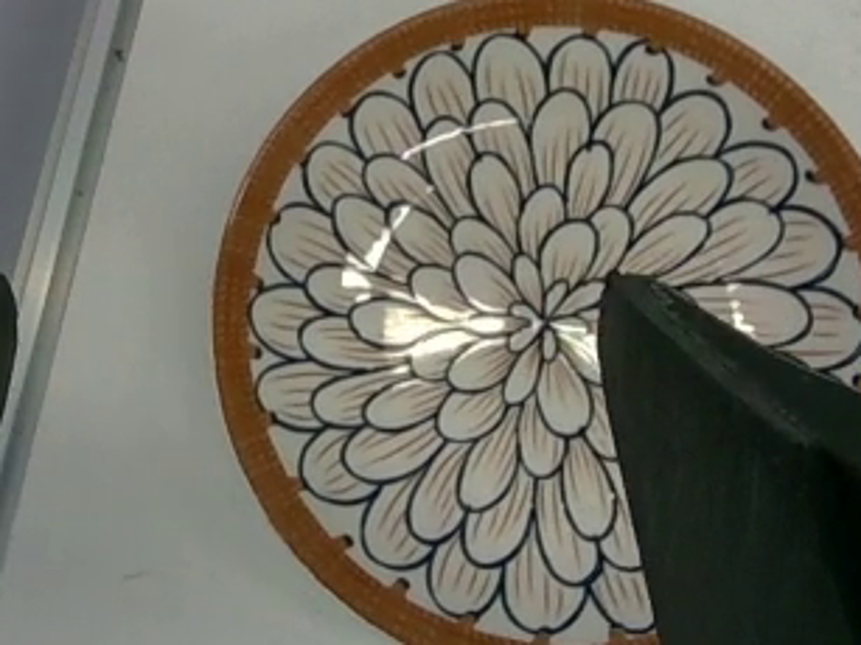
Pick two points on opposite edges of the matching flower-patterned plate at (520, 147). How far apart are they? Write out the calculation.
Actual size ≈ 20.1 cm
Edge pixels: (312, 572), (774, 67)
Size in pixels = √((774 - 312)² + (572 - 67)²) = 684 px
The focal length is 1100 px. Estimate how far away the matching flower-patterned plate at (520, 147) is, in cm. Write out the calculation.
Depth = focal length · actual size / size in pixels = 1100 · 20.1 / 684 = 32.3 cm
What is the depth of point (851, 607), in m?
0.08
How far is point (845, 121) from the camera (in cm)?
39.2
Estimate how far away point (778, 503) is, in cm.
8.9
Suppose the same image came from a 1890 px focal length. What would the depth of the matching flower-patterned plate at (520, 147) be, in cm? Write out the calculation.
Depth = focal length · actual size / size in pixels = 1890 · 20.1 / 684 = 55.5 cm
